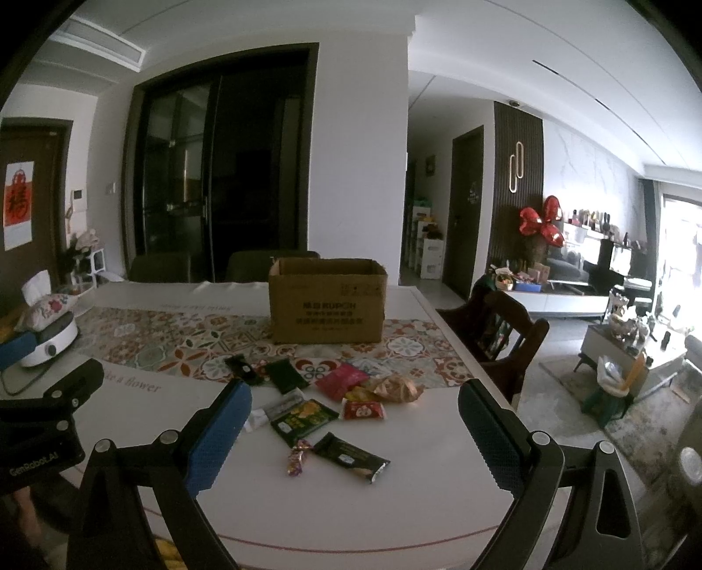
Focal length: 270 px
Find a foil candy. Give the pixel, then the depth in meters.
column 299, row 457, 0.270 meters

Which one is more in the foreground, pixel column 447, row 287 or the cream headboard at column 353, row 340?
not in this picture

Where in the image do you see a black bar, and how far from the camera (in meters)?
column 351, row 457, 0.279 meters

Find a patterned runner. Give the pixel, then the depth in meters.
column 189, row 342, 0.512 meters

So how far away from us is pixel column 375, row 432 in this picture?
0.331 meters

